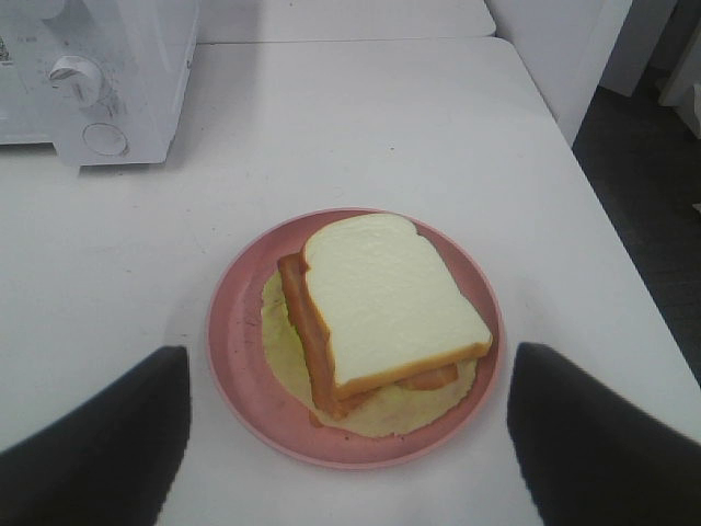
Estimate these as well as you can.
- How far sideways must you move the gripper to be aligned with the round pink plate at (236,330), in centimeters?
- The TCP must translate sideways to align with the round pink plate at (236,330), by 8.0 centimeters left.
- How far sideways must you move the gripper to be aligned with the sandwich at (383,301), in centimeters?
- The TCP must translate sideways to align with the sandwich at (383,301), by 2.7 centimeters right.
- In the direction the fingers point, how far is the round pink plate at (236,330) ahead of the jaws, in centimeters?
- Projected onto the approach axis, the distance from the fingertips to the round pink plate at (236,330) comes to 25.6 centimeters.
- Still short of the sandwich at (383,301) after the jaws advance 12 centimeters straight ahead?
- yep
